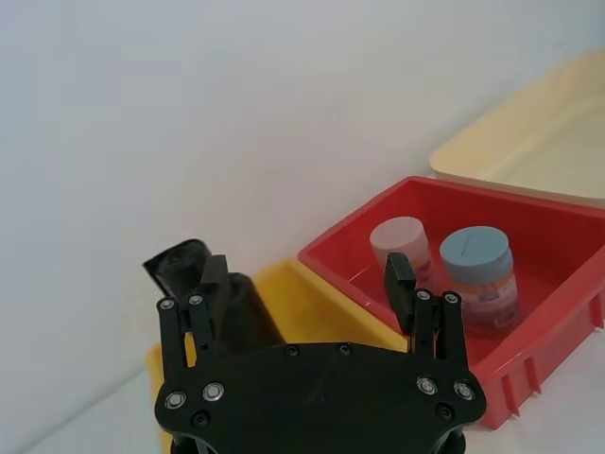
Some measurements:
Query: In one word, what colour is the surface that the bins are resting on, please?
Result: White
Query: Next: the blue-capped jar seen at (476, 270) or the point seen at (240, 313), which is closer to the camera?
Result: the point seen at (240, 313)
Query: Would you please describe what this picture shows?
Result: A black two-fingered gripper is in front of a red bin holding two small lidded jars, a yellow bin with a black object in it, and a cream-coloured tray, all beside a plain pale wall.
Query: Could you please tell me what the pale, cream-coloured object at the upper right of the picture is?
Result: It looks like a shallow cream-coloured plastic tray or bin.
Query: Please report the distance between the lens and the point seen at (530, 354).
Result: 22 centimeters
